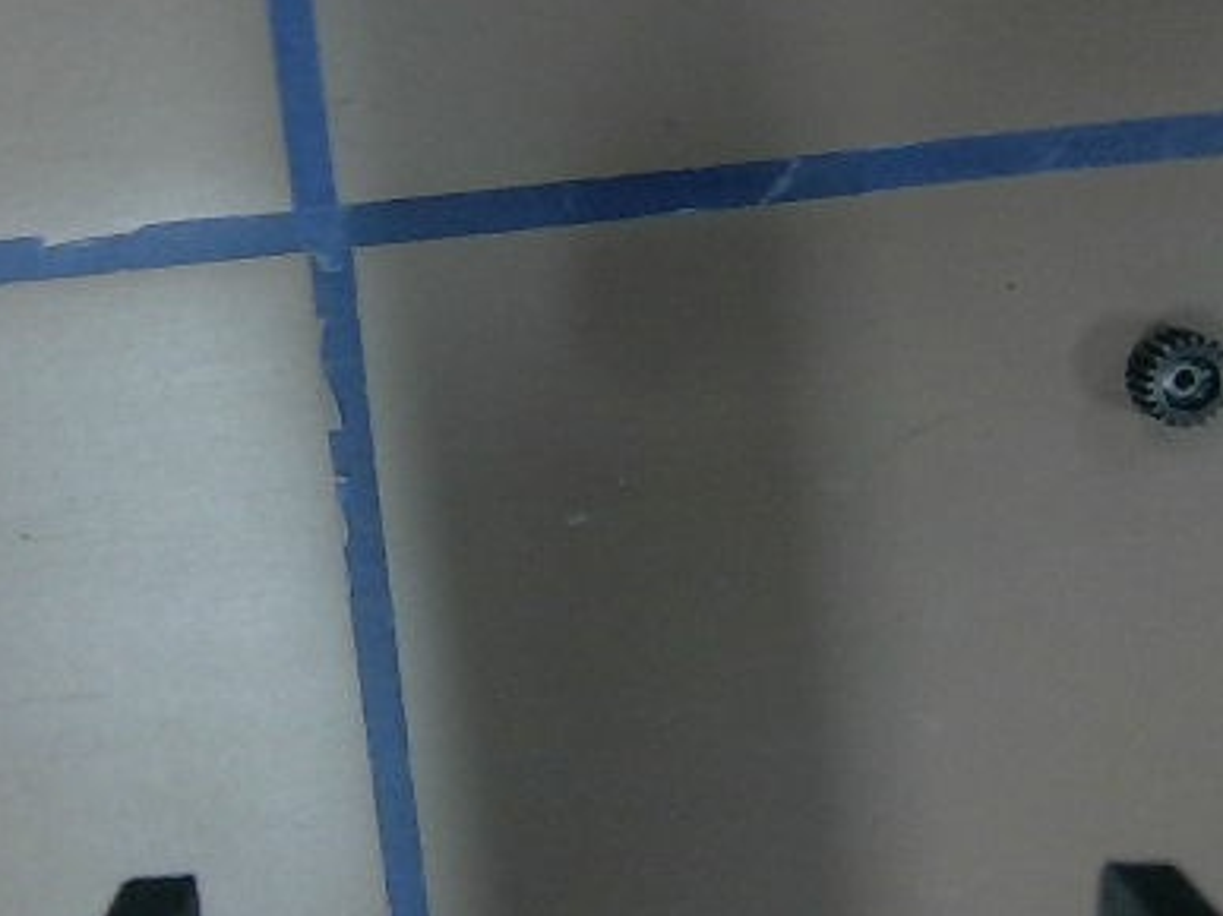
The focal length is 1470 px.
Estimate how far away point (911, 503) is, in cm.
34.5
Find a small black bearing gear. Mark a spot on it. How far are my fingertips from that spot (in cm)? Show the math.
Where the fingertips would meet: at (640, 900), depth ≈ 16.0 cm
Small black bearing gear: at (1183, 371), depth ≈ 33.5 cm
Forward = object depth - fingertip depth = 33.5 - 16.0 = 17.5 cm
Right of the fingertips ≈ 13.8 cm
Down from the fingertips ≈ -5.8 cm
Straight-line distance = √(forward² + right² + down²) = √(17.5² + 13.8² + (-5.8)²) = 23.0 cm
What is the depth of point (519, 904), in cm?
36.5
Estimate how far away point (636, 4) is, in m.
0.322
